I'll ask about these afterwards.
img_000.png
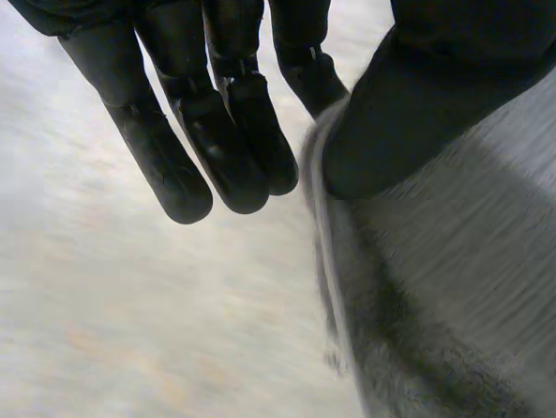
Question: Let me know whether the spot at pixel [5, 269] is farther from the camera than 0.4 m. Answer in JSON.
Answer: {"value": true}

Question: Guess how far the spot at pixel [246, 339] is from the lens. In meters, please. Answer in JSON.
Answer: {"value_m": 0.548}

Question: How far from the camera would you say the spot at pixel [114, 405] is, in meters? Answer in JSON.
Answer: {"value_m": 0.525}

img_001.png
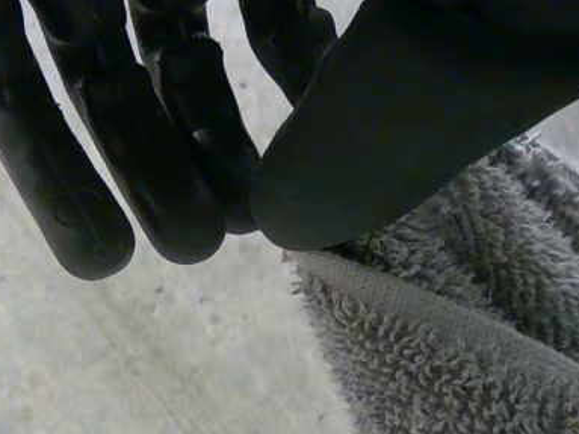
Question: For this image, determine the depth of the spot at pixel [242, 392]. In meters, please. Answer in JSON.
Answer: {"value_m": 0.725}

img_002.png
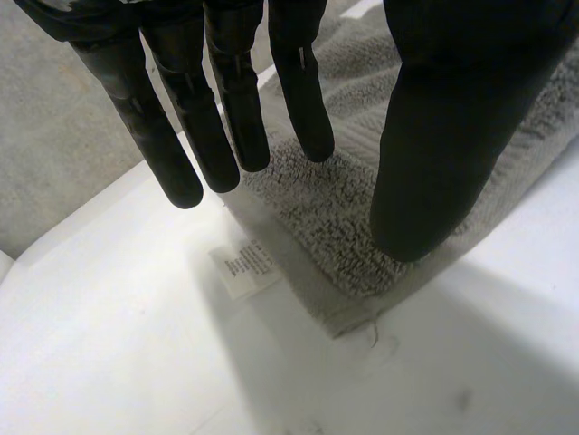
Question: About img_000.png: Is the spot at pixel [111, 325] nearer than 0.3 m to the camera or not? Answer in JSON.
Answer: {"value": false}

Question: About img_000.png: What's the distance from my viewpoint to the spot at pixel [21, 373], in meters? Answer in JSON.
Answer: {"value_m": 0.545}

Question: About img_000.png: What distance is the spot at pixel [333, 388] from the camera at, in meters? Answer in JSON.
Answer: {"value_m": 0.523}

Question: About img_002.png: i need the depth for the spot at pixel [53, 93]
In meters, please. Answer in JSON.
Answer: {"value_m": 0.518}

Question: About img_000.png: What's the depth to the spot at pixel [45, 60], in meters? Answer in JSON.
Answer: {"value_m": 0.722}

